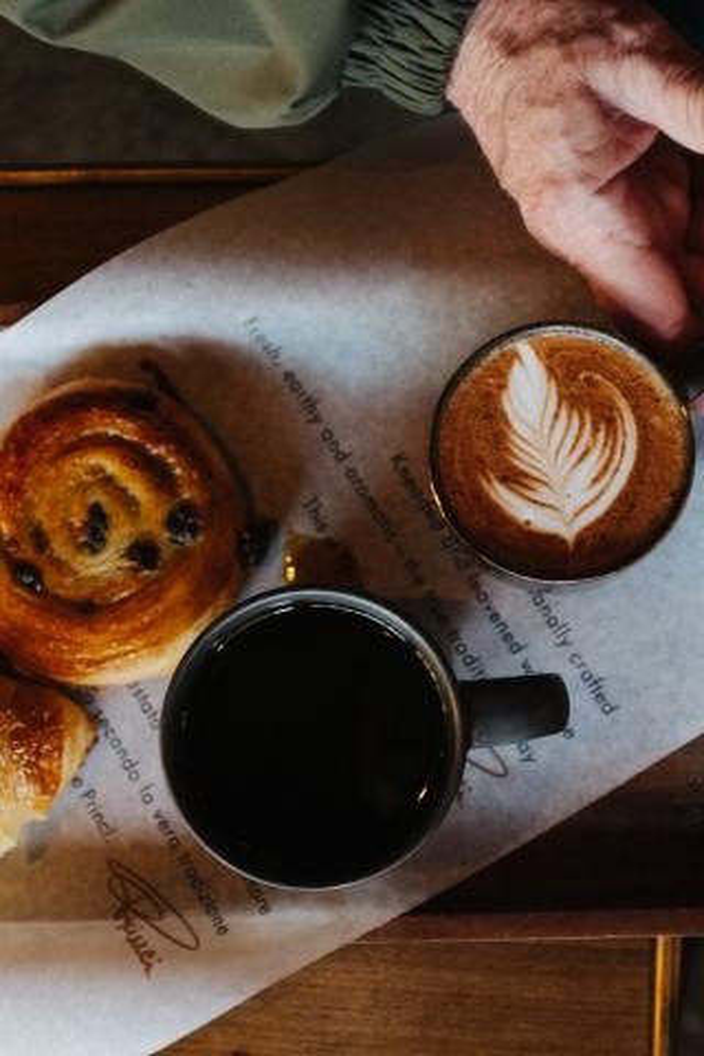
how wide would u say the mug handle near (x=513, y=709) is
Reply in plain English.
=> Probably around 1.8 cm.
how wide would u say the dark brown ceramic cup near (x=328, y=738) is
Reply in plain English.
=> Probably around 8.8 cm.
how wide would u say the latte in cup near (x=562, y=454) is
Reply in plain English.
=> Probably around 7.9 cm.
how wide would u say the cup rim near (x=375, y=614) is
Reply in plain English.
=> Probably around 8.7 cm.
